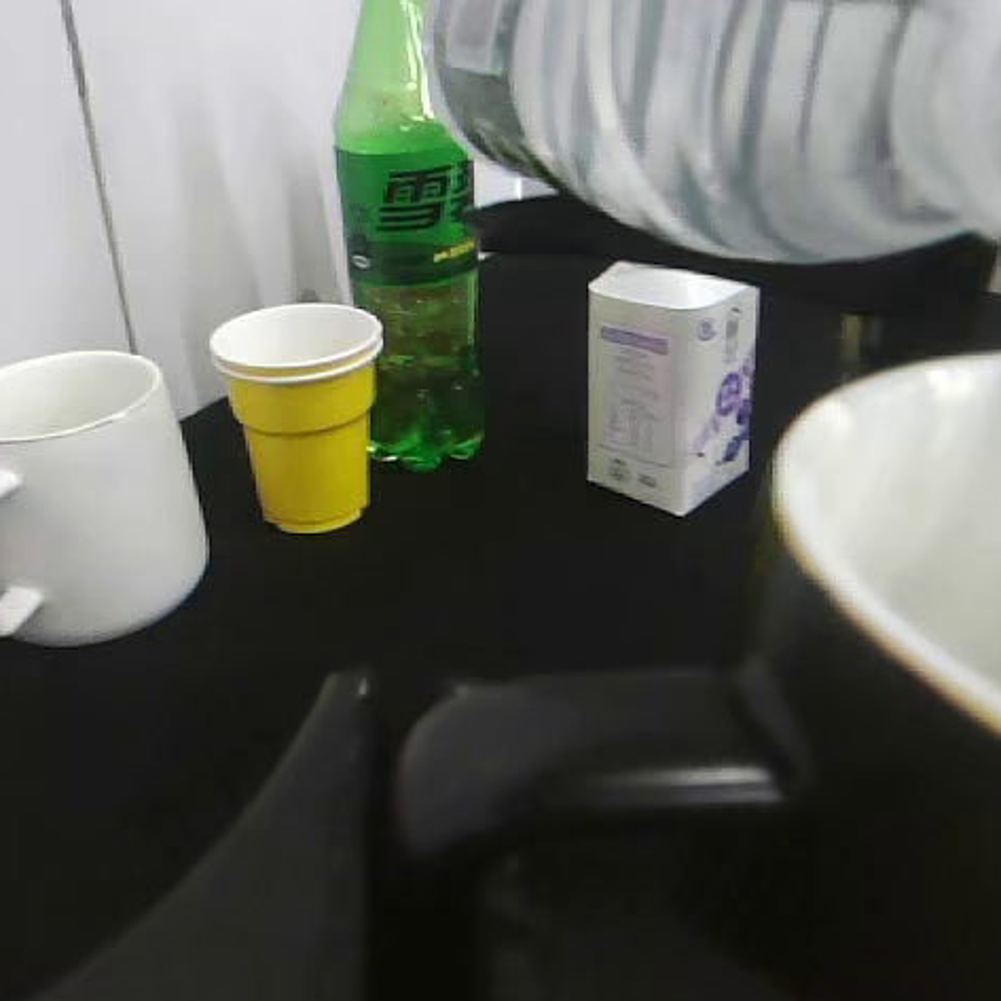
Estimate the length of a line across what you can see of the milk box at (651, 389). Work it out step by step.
Actual size ≈ 6.8 cm
Opposite edges: (588, 386), (751, 394)
Size in pixels = √((751 - 588)² + (394 - 386)²) = 163 px
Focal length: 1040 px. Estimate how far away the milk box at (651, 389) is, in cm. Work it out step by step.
Distance from the camera = focal length × actual size / size in pixels = 1040 × 6.8 / 163 = 43.4 cm
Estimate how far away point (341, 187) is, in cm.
46.0
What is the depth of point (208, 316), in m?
0.58
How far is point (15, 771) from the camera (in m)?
0.33
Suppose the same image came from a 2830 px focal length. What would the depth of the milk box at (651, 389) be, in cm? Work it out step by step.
Distance from the camera = focal length × actual size / size in pixels = 2830 × 6.8 / 163 = 118.1 cm
